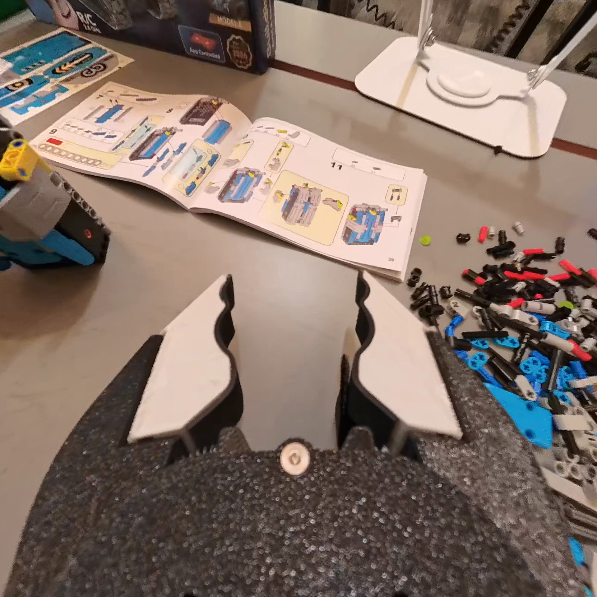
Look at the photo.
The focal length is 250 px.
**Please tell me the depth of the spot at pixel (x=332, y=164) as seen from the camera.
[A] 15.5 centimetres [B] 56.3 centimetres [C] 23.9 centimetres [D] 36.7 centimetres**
C

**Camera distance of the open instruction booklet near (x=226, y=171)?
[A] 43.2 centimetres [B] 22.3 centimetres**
B

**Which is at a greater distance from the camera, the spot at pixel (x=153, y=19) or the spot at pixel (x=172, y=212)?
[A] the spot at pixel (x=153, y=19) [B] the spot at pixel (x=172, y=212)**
A

